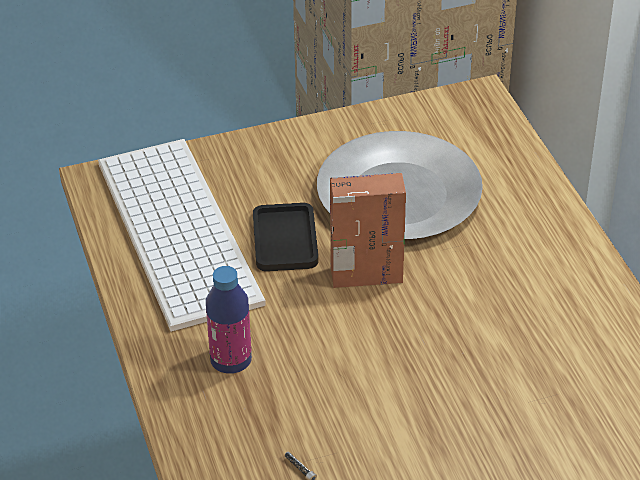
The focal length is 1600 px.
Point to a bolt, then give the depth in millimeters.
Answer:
(301, 467), 1898 millimeters

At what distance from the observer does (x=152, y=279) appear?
2127 millimetres

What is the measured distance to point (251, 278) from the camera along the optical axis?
212.7cm

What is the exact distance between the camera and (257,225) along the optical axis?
7.238ft

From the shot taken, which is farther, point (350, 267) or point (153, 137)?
point (153, 137)

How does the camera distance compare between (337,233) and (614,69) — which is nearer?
(337,233)

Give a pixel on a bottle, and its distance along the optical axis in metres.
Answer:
[228,322], 1.959 metres

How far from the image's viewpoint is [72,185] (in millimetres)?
2290

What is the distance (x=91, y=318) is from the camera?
3.368 m

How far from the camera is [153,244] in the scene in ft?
7.129

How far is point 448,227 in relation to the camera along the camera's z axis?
2.185 m

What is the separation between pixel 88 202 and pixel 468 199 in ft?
1.752

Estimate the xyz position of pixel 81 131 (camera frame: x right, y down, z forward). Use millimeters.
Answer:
(-569, -259, 3826)

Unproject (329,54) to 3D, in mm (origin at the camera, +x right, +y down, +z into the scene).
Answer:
(20, -396, 3428)

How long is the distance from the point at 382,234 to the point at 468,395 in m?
0.240

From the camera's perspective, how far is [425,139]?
7.634ft

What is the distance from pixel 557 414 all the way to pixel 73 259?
1753mm

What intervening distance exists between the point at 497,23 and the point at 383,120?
1.016 metres

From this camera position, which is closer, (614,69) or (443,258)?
(443,258)
